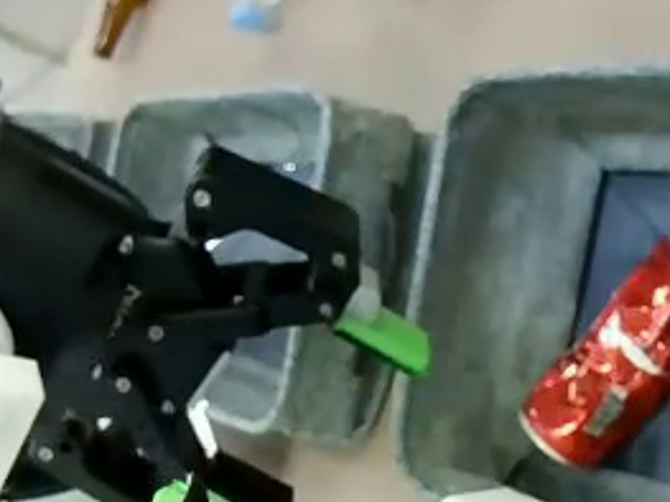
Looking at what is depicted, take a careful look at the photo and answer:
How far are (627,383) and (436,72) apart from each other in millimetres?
310

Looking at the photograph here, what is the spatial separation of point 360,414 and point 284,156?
0.770 feet

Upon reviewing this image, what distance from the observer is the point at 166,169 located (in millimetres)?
806

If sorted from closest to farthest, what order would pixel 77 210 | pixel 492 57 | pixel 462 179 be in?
pixel 77 210 < pixel 462 179 < pixel 492 57

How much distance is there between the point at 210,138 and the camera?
81.5cm

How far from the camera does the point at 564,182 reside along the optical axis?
1.708ft

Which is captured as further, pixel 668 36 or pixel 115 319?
pixel 668 36

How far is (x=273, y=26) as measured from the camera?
0.853 m

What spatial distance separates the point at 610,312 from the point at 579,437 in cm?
6.5

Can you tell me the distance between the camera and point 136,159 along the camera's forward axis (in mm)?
787

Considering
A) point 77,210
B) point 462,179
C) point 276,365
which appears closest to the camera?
point 77,210

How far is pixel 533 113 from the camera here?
1.622 ft

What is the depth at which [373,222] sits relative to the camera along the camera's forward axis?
0.590 meters

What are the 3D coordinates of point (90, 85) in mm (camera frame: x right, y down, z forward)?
(-314, -210, 1146)

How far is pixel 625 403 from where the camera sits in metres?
0.441

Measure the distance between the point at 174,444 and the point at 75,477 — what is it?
0.042 metres

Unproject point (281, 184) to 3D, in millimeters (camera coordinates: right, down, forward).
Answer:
(-18, -22, 312)

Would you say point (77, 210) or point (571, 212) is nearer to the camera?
point (77, 210)

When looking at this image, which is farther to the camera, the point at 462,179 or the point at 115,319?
the point at 462,179

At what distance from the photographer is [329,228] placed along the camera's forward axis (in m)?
0.312

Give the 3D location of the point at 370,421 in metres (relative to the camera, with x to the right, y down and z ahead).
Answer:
(0.023, 0.114, 0.616)

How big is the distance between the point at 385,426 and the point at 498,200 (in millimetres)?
184

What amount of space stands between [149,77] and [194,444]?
0.743 meters
